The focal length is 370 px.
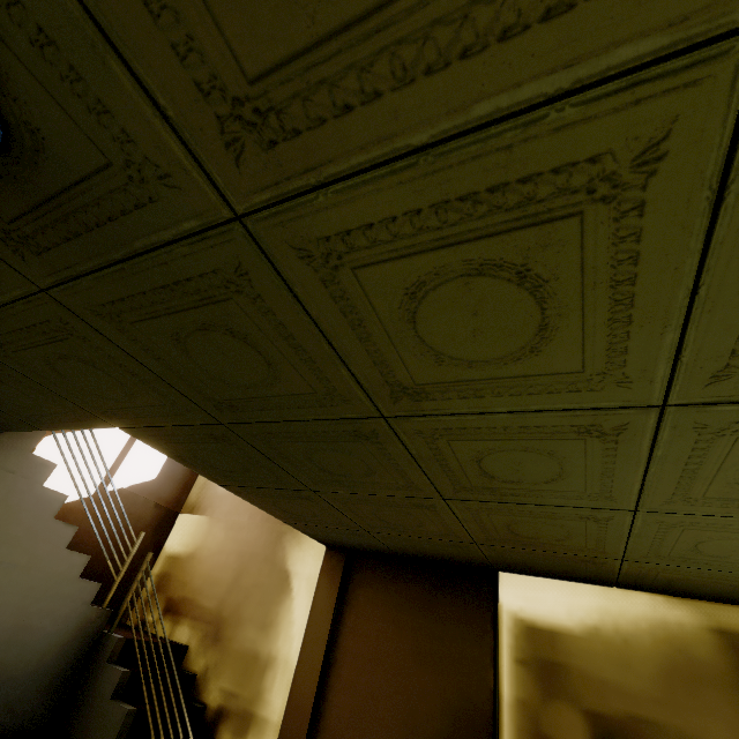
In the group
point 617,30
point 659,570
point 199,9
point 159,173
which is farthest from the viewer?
point 659,570

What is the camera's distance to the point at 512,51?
594mm

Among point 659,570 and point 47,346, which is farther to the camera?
point 659,570

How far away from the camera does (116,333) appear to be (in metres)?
1.54

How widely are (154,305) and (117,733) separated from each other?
4.18 meters

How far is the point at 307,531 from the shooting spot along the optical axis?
13.2 feet

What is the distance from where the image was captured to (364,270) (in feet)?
3.31

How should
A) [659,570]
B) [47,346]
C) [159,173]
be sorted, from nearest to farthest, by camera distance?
1. [159,173]
2. [47,346]
3. [659,570]

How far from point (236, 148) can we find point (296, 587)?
15.8 feet

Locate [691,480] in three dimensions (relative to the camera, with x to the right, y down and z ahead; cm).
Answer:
(134, 47, 154)

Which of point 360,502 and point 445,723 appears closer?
point 360,502

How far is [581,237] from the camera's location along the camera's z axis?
813mm

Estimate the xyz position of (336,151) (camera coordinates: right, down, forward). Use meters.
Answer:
(-0.07, -0.46, 0.77)

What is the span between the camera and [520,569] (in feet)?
11.3

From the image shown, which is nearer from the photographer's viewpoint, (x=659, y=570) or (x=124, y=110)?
(x=124, y=110)

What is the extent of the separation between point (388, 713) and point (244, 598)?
7.08ft

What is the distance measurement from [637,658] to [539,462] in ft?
8.65

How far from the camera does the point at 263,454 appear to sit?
7.74ft

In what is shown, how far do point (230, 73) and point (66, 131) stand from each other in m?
0.47

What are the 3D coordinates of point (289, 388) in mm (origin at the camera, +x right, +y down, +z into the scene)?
(-350, 83, 1610)

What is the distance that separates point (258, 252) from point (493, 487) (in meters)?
1.71

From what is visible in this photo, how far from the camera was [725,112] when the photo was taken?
60 centimetres

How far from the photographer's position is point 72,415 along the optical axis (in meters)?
2.50
